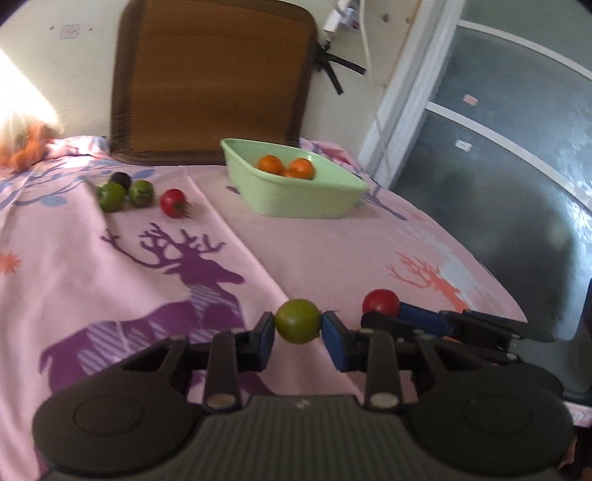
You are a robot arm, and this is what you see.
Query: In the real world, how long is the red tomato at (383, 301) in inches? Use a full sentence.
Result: A ruler laid along the red tomato at (383, 301) would read about 1.0 inches.
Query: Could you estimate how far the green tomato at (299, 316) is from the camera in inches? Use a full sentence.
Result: Looking through the camera, the green tomato at (299, 316) is about 5.6 inches away.
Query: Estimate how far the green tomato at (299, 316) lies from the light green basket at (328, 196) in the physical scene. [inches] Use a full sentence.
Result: A string stretched from the light green basket at (328, 196) to the green tomato at (299, 316) would measure 8.1 inches.
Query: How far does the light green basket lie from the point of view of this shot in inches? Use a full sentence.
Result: From the viewpoint of this photo, the light green basket is 12.5 inches away.
